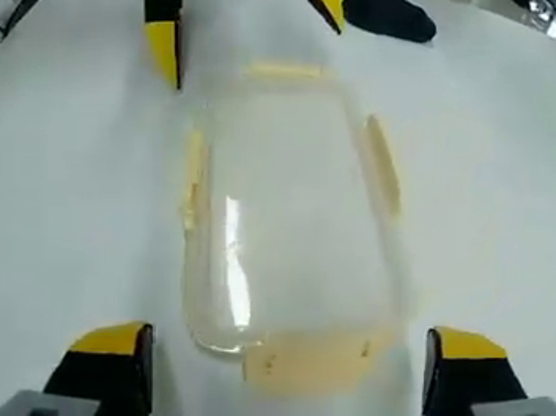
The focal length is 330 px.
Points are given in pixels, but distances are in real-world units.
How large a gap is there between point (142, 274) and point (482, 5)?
11.236 feet

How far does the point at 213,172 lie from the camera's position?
7.35 inches

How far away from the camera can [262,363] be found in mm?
140

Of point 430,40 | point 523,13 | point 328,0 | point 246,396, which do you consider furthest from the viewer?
point 523,13

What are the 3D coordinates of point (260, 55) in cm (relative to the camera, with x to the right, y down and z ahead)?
(-1.4, -12.2, 24.8)

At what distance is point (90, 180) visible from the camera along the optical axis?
0.175 m

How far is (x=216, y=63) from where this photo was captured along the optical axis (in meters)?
0.236

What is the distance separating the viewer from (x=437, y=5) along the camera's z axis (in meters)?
0.366

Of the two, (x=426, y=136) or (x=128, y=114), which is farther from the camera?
(x=426, y=136)

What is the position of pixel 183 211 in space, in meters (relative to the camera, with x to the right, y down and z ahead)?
(-0.050, 0.003, 0.172)

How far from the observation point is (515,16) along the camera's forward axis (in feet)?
7.606

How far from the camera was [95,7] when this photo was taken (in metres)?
0.274

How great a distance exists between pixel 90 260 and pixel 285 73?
187 millimetres

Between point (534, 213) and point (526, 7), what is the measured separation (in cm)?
449.8

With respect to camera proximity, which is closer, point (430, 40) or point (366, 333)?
point (366, 333)

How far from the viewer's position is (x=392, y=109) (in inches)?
9.15

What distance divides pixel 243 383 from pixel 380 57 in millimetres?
275

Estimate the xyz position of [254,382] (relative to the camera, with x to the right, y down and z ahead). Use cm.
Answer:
(-1.1, 7.9, 13.6)

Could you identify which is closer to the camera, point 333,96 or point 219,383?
point 219,383

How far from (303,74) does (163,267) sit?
17.2 centimetres

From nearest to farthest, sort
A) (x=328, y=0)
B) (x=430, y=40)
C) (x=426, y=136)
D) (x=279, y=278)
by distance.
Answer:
1. (x=279, y=278)
2. (x=328, y=0)
3. (x=426, y=136)
4. (x=430, y=40)

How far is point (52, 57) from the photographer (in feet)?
0.744

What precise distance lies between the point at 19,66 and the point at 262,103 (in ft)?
0.776
